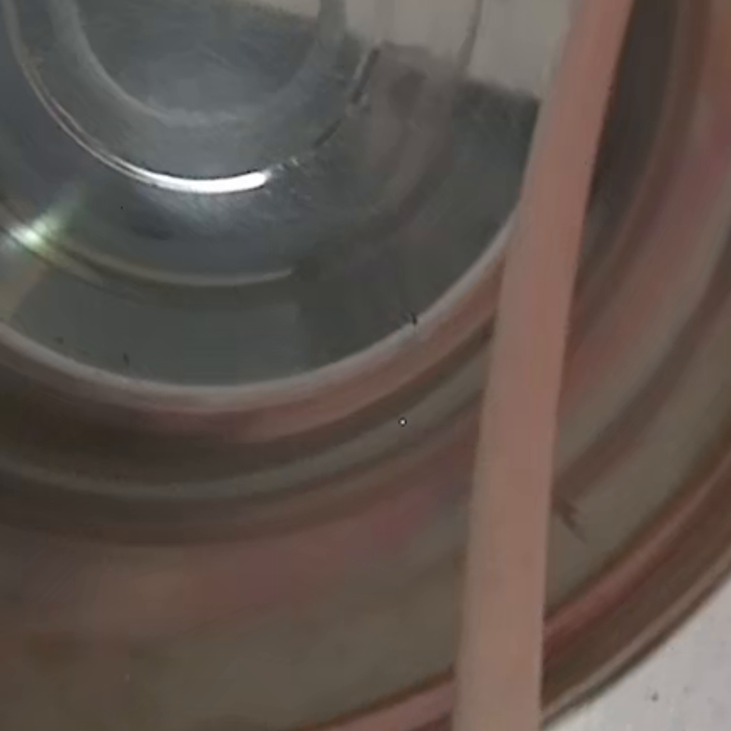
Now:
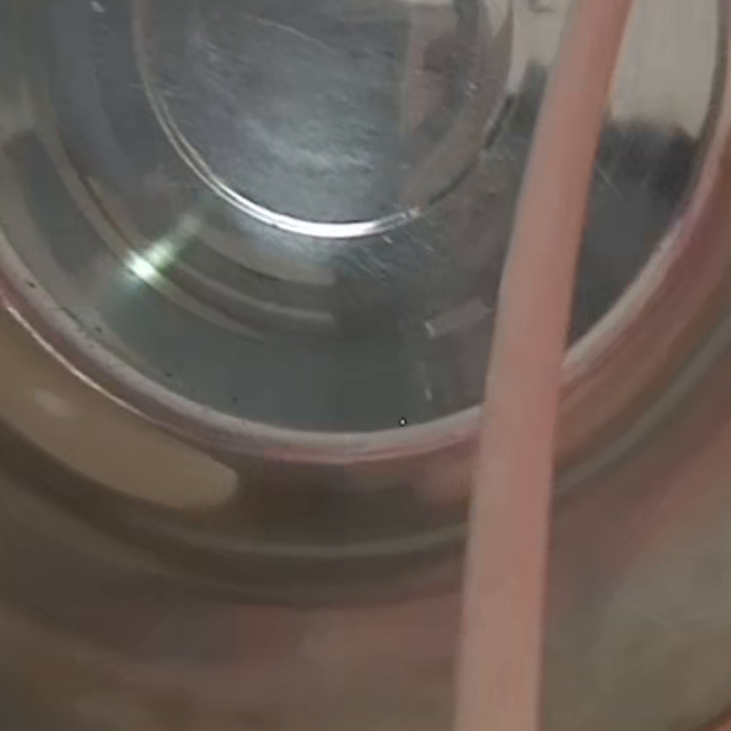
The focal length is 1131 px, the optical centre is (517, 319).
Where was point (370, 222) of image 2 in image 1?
[248, 175]
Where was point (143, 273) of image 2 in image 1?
[28, 241]
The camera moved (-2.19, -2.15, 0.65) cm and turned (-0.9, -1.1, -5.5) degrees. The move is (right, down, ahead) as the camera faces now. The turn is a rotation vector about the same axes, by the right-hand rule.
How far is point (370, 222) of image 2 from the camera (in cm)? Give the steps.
In image 1: (248, 175)
Lens distortion: small, but non-square pixels can throw off triangulation
Depth ~ 26.7 cm
